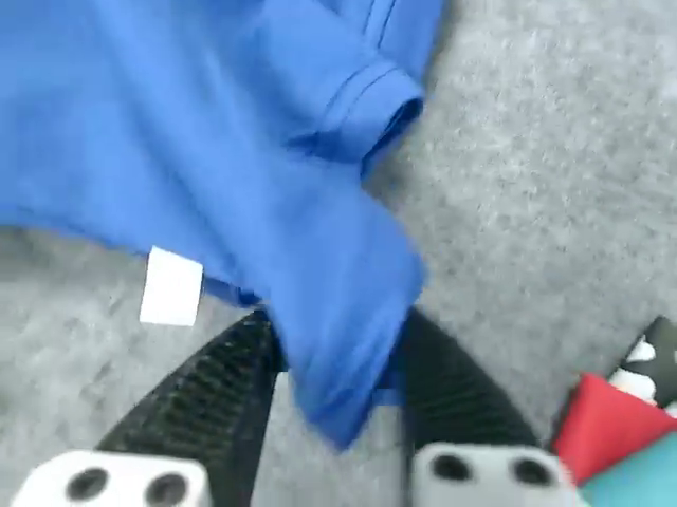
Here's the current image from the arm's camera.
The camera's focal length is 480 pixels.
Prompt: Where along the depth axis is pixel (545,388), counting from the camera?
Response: 0.186 meters

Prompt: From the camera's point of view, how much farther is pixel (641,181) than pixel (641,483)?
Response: 0.036 meters

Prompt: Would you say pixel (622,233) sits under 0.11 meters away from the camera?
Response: no

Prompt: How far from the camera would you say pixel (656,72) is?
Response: 0.179 meters

